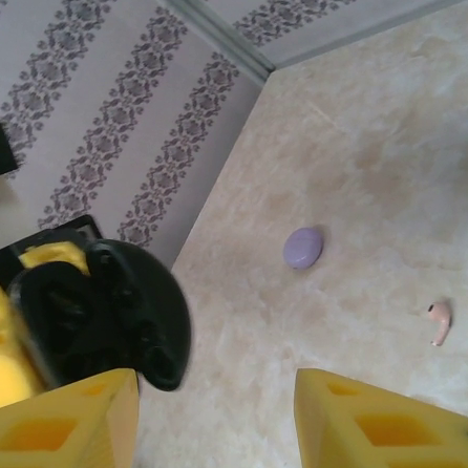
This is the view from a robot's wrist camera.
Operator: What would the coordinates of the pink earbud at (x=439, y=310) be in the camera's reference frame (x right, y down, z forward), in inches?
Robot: (6.8, 2.3, 12.3)
